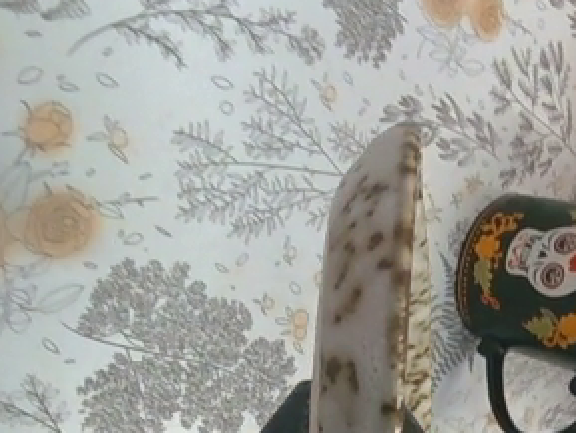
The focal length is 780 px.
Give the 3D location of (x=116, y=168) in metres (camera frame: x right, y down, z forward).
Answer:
(-0.071, -0.019, 0.339)

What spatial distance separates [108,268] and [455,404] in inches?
10.77

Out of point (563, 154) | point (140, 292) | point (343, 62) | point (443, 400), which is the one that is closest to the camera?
point (140, 292)

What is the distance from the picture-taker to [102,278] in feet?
1.120

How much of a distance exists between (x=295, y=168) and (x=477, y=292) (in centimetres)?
15.4

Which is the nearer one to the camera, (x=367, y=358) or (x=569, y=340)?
(x=367, y=358)

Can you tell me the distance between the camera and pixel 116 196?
341mm

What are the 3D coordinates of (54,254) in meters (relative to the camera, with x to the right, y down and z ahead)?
(-0.094, 0.016, 0.328)

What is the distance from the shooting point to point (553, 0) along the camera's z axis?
1.665ft

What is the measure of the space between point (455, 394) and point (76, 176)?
29.9cm

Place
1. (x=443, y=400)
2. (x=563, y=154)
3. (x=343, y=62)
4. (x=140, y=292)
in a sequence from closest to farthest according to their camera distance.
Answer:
(x=140, y=292) < (x=343, y=62) < (x=443, y=400) < (x=563, y=154)

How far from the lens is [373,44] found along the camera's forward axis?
1.370ft

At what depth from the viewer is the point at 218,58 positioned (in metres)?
0.362

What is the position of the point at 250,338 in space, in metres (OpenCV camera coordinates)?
(-0.019, 0.062, 0.396)

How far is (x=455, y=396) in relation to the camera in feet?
1.674

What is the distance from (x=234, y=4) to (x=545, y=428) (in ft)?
1.352

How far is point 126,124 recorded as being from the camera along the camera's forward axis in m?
0.339

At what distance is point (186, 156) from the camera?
0.359 meters

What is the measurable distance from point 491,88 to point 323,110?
0.442 feet

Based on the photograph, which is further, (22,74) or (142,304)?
(142,304)

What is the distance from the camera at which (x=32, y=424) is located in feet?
1.085

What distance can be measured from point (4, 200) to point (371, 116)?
0.643 ft
